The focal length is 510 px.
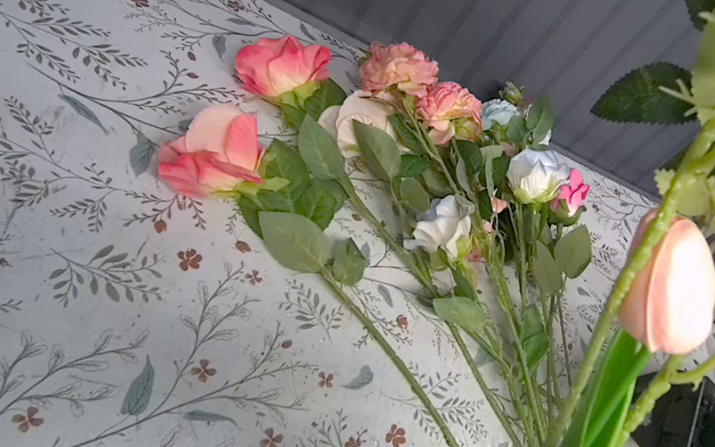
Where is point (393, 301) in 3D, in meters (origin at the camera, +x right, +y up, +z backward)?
(0.037, -0.066, -0.476)

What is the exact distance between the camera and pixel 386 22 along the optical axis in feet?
2.219

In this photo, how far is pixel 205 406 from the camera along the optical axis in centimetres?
37.4

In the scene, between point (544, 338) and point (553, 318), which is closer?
point (544, 338)

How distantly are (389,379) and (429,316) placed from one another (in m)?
0.076

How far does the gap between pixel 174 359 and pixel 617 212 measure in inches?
25.33

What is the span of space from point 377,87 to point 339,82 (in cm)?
11.5

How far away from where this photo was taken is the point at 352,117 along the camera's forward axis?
1.647 feet

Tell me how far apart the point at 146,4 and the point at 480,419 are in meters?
0.469

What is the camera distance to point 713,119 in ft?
0.430

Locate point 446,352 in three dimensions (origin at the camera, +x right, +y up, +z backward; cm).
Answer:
(8.4, -11.1, -46.9)

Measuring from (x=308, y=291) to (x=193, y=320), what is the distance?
0.087 meters

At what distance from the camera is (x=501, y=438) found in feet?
1.459

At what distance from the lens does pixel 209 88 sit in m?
0.518

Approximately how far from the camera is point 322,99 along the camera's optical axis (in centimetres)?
52.9

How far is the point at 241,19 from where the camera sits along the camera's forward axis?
58.6cm

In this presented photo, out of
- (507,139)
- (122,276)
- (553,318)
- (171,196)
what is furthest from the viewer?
(507,139)

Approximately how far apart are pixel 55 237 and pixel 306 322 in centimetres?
16.8

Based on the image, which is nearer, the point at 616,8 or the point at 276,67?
the point at 276,67

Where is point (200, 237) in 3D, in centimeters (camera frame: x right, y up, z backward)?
(-11.1, -0.9, -43.5)

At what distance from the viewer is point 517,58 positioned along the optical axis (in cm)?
69.2

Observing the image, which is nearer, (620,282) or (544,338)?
(620,282)

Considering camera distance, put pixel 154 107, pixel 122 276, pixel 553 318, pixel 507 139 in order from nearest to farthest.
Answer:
pixel 122 276, pixel 154 107, pixel 553 318, pixel 507 139
